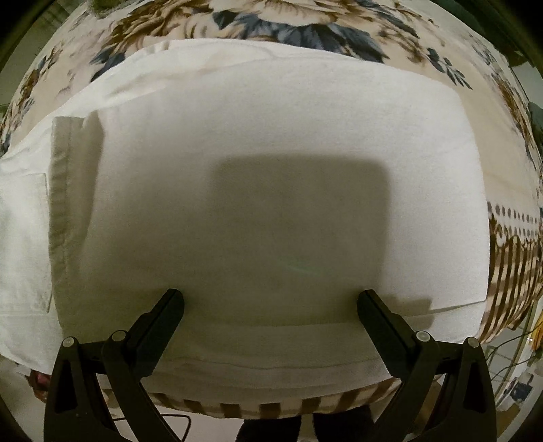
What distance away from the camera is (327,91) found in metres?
0.10

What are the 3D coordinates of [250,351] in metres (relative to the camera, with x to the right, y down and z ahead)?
(-0.011, 0.070, 0.104)

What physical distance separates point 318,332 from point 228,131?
0.402 ft

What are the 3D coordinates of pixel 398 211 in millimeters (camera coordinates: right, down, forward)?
(73, -10, 102)

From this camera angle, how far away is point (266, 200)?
104 millimetres

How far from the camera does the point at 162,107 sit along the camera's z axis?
106 mm

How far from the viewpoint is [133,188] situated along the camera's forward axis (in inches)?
4.16

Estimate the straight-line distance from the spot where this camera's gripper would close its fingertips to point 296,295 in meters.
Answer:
0.03

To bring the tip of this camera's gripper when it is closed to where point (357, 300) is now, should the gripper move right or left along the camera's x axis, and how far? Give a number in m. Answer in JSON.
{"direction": "right", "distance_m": 0.047}

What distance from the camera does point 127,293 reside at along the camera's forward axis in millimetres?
107

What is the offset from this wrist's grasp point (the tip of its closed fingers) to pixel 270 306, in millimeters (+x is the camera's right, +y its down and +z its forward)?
(-1, 5, -25)

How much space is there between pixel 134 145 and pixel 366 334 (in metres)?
0.19

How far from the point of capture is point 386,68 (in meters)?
0.10

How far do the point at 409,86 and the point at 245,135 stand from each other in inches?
5.18

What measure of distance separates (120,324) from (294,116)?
0.18m

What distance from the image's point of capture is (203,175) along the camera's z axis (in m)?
0.10

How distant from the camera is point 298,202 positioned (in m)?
0.10

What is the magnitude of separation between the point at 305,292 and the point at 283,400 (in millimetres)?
83

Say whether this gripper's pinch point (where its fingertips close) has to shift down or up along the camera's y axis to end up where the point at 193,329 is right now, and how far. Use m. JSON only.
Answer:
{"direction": "down", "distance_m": 0.023}

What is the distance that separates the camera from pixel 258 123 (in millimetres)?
105

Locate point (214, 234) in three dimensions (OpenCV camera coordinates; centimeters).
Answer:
(-2.9, 0.3, 10.5)

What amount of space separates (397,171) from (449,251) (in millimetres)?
67
